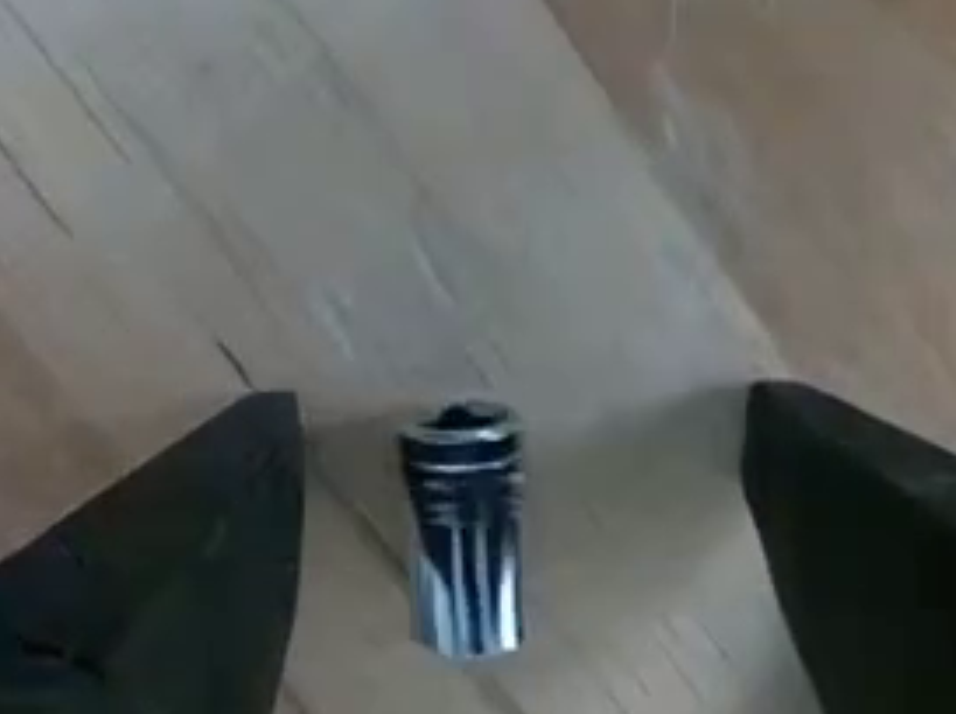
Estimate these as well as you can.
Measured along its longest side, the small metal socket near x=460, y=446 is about 24 mm.
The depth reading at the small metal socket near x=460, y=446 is 103 mm.
